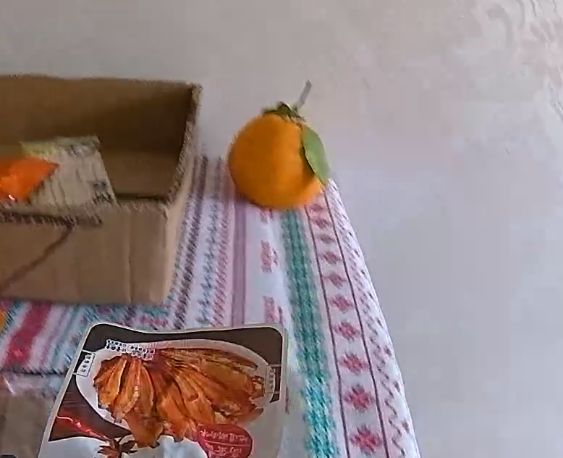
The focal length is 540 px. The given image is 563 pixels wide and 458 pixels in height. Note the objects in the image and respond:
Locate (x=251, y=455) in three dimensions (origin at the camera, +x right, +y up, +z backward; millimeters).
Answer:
(-7, -61, -136)

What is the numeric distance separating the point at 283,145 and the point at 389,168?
16.6 centimetres

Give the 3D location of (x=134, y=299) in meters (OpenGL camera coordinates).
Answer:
(-0.082, -0.039, -0.290)

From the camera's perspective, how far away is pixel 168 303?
1.037 feet

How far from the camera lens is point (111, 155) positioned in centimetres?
47.1

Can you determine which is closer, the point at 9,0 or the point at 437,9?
the point at 9,0

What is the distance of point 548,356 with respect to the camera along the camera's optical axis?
27.35 inches

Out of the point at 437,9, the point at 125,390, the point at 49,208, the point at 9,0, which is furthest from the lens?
the point at 437,9

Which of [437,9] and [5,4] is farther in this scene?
[437,9]

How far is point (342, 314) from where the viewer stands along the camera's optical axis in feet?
1.110

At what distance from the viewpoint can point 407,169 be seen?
55.5 cm

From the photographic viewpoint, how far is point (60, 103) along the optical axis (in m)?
0.462

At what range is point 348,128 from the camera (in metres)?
0.530

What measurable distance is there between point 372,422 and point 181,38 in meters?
0.372

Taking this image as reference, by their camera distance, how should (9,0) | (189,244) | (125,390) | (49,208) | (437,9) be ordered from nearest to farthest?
(125,390) → (49,208) → (189,244) → (9,0) → (437,9)

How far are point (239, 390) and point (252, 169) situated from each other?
0.989ft

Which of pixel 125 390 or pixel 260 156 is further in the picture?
pixel 260 156

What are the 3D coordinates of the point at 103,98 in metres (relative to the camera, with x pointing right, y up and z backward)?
(-0.156, 0.124, -0.466)

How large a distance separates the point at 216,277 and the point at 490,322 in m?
0.448

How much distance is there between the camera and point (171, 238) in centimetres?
28.1

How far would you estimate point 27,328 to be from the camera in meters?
0.269

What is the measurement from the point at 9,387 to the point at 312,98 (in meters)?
0.390

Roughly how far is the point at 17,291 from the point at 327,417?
0.186m
